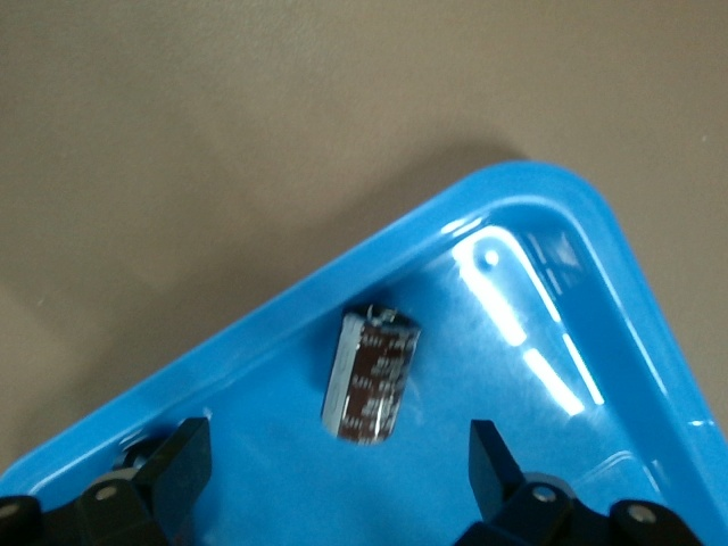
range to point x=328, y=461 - 195 mm.
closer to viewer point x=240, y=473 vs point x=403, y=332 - Point x=403, y=332.
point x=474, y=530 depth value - 86 mm.
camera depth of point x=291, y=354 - 183 mm.
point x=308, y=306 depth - 147 mm.
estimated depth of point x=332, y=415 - 161 mm.
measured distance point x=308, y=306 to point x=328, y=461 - 86 mm.
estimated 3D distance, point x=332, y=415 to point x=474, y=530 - 83 mm.
